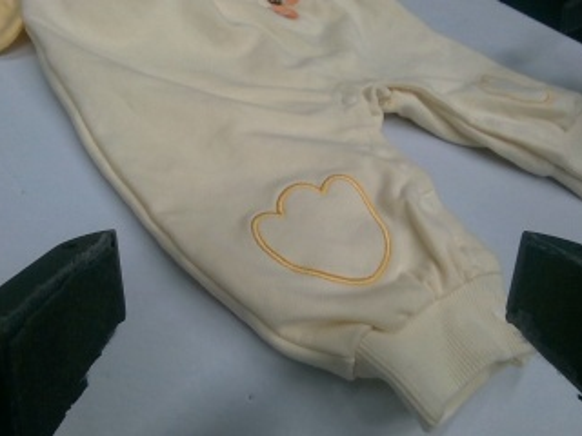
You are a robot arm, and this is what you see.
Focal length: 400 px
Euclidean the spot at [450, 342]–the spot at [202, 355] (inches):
3.7
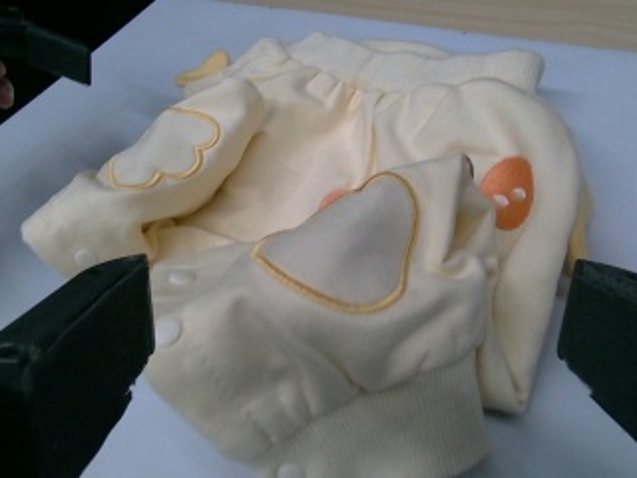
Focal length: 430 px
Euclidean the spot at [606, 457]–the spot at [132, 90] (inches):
17.0
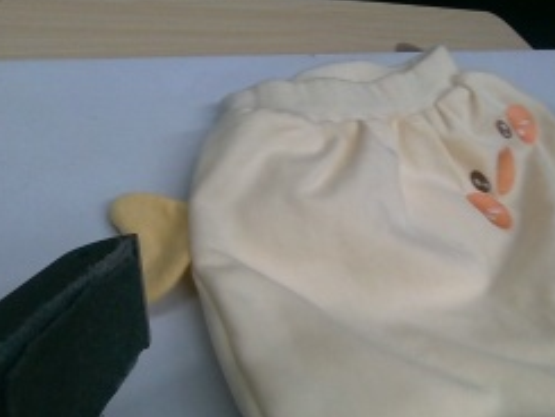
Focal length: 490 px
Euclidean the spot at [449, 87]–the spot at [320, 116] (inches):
4.6
